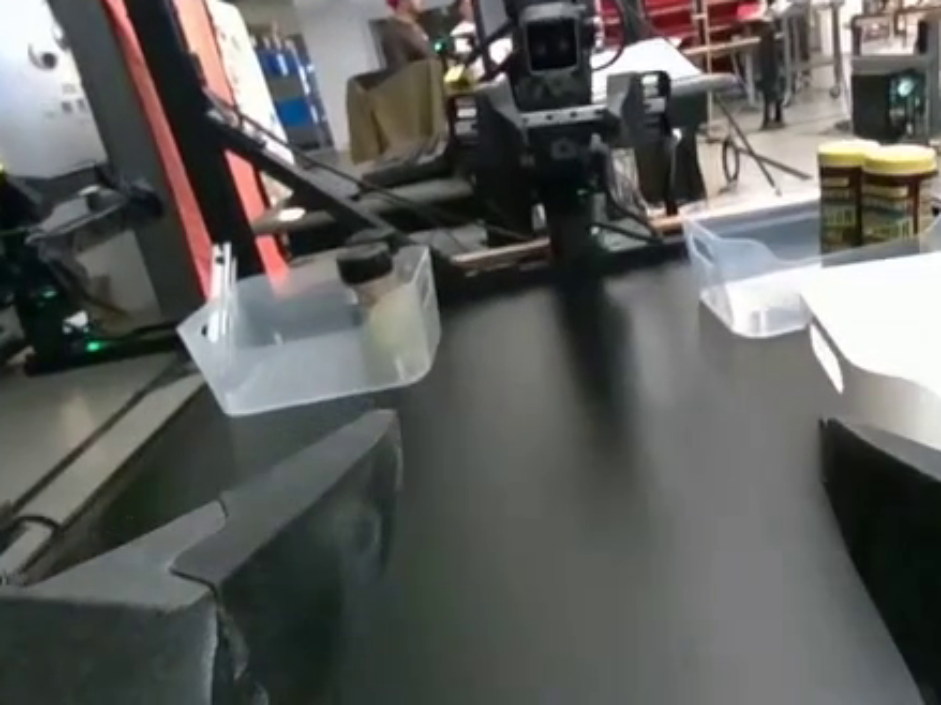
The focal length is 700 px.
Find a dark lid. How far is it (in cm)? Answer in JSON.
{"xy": [363, 262], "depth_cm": 55.5}
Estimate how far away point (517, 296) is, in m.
0.72
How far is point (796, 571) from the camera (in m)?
0.31
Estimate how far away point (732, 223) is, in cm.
65.8
